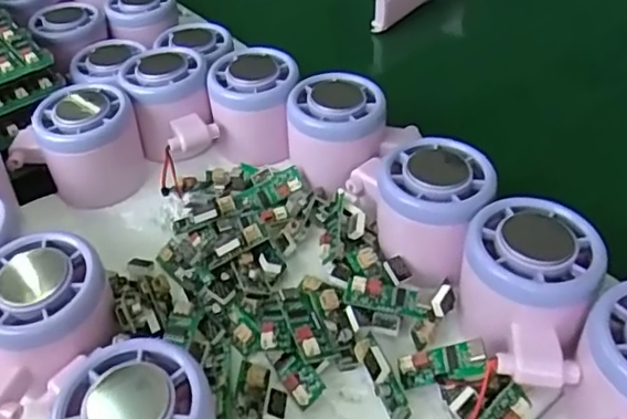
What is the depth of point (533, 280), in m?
0.260
